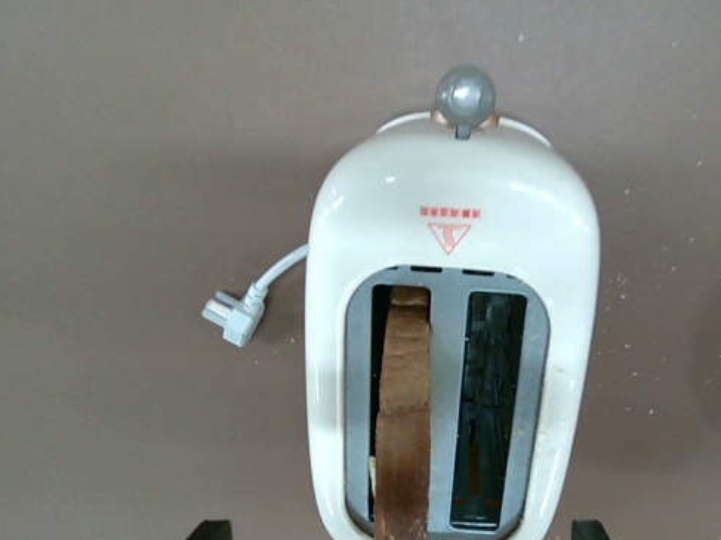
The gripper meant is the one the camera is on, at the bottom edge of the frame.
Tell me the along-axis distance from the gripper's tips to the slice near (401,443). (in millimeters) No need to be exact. 34
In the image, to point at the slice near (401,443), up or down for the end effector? up
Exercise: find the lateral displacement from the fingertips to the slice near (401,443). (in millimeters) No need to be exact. 3 to the left
